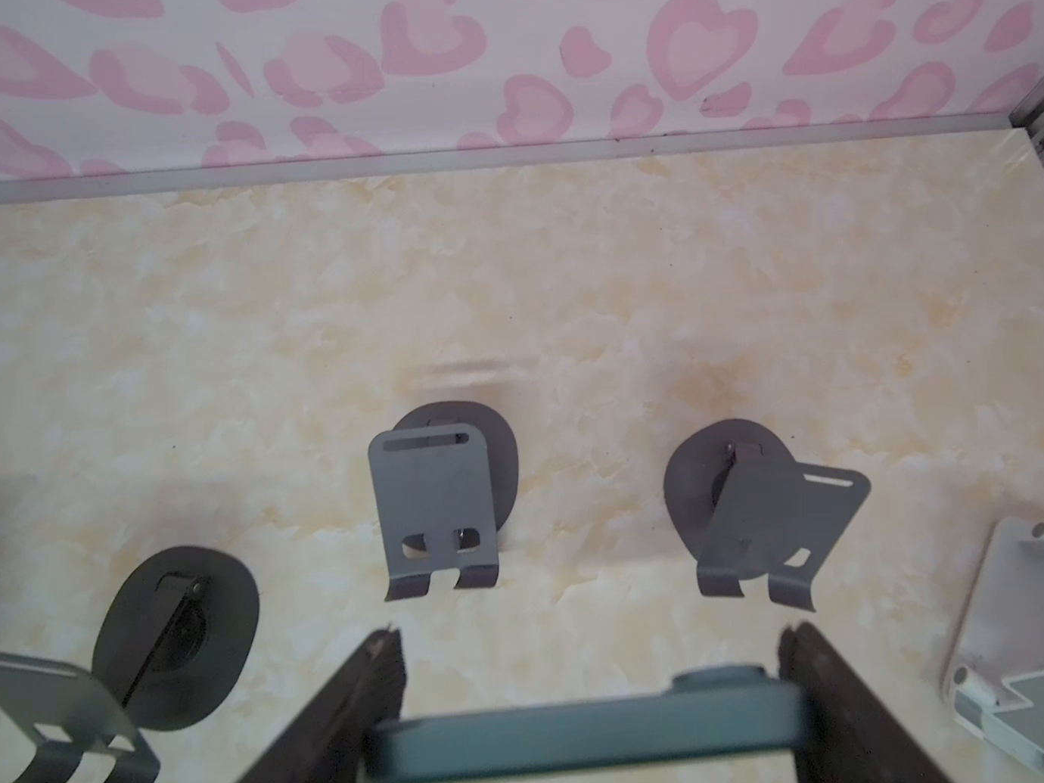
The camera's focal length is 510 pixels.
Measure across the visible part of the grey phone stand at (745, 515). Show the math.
True span ≈ 9.8 cm
Endpoints: (664, 477), (828, 555)
Span in pixels = √((828 - 664)² + (555 - 477)²) = 182 px
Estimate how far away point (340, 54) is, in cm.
32.8
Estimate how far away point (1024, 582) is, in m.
0.279
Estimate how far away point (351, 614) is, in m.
0.278
